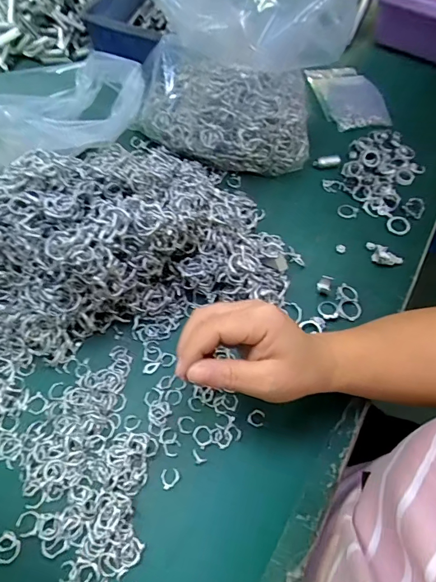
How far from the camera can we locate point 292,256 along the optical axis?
439mm

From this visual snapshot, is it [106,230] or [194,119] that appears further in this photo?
[194,119]

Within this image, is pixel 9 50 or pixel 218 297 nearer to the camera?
pixel 218 297

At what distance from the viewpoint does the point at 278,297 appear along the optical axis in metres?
0.404

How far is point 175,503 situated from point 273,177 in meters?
0.376

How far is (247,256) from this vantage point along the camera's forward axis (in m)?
0.393

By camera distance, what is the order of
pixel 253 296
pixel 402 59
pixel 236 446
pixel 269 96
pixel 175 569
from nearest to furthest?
pixel 175 569, pixel 236 446, pixel 253 296, pixel 269 96, pixel 402 59

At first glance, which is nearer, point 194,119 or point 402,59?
point 194,119

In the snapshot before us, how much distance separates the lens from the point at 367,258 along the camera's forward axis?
1.456 feet

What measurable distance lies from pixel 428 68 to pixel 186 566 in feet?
2.212

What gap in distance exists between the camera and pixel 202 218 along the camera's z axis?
390 millimetres

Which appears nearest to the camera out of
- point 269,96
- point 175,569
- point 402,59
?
point 175,569

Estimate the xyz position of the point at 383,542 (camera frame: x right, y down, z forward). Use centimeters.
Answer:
(10.8, 16.5, 26.5)

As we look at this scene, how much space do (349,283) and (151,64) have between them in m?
0.368

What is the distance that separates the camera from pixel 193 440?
0.344 meters

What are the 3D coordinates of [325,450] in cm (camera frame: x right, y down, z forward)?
(9.2, 13.7, 34.4)

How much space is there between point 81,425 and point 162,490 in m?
0.087

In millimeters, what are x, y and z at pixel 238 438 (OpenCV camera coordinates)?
(18, 128, 346)

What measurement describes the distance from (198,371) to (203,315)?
0.139 ft

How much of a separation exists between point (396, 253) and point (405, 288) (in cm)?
4.2

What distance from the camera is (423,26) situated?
53.2 centimetres

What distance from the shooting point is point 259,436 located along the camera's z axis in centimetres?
34.7

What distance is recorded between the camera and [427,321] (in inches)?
13.86
